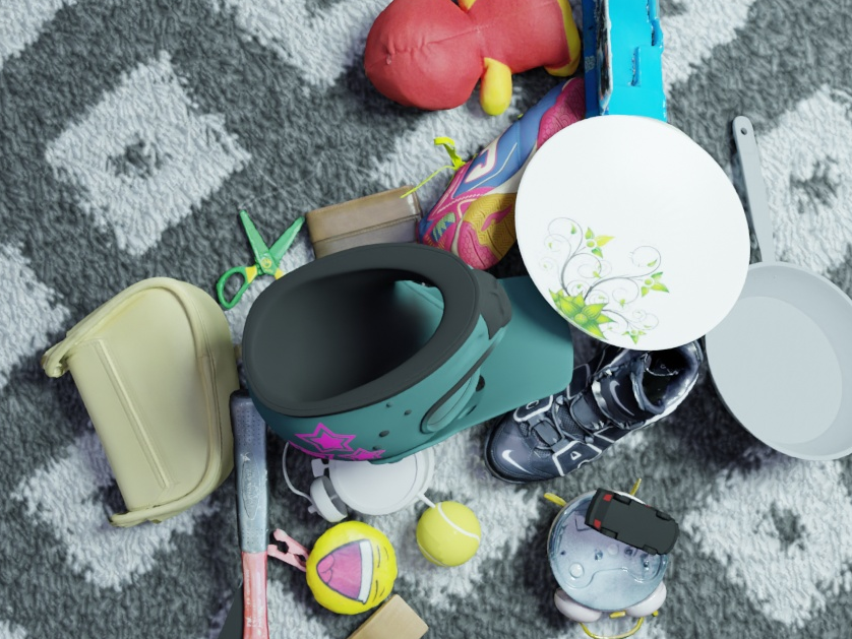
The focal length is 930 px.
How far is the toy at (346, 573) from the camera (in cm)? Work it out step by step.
Edge pixels: (351, 520), (351, 614)
Actual size ~ 9.6 cm
Size in the image = 614 - 520 = 94 px
Depth = focal length * actual size / size in the image = 930 * 9.6 / 94 = 95.0 cm
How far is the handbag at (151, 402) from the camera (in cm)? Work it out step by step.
Edge pixels: (113, 296), (203, 498)
Actual size ~ 22.4 cm
Size in the image = sqrt((203 - 113)**2 + (498 - 296)**2) = 221 px
Depth = focal length * actual size / size in the image = 930 * 22.4 / 221 = 94.3 cm
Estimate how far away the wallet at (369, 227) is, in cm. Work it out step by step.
Edge pixels: (309, 238), (420, 210)
Actual size ~ 11.7 cm
Size in the image = sqrt((420 - 309)**2 + (238 - 210)**2) = 114 px
Depth = focal length * actual size / size in the image = 930 * 11.7 / 114 = 95.4 cm
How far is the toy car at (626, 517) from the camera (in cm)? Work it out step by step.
Edge pixels: (589, 504), (676, 540)
Actual size ~ 9.0 cm
Size in the image = sqrt((676 - 589)**2 + (540 - 504)**2) = 94 px
Depth = focal length * actual size / size in the image = 930 * 9.0 / 94 = 89.0 cm
